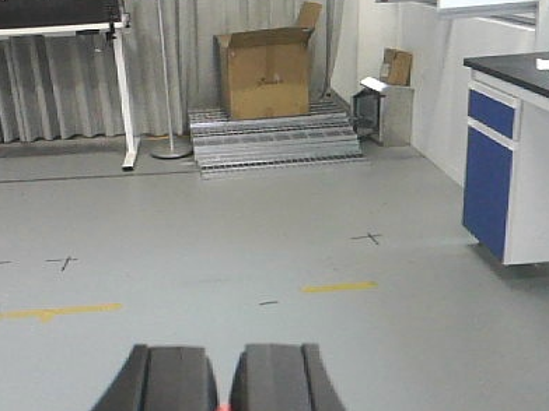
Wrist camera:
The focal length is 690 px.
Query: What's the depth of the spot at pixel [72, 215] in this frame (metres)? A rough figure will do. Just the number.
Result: 3.2
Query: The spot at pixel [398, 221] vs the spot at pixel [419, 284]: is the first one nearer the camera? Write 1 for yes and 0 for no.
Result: 0
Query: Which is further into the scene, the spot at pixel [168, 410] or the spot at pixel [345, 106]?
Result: spot at pixel [345, 106]
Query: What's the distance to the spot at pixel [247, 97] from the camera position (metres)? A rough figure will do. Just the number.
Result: 4.0
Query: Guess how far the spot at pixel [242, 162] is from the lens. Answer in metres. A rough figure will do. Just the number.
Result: 3.8
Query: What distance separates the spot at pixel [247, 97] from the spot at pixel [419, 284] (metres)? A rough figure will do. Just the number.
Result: 1.9
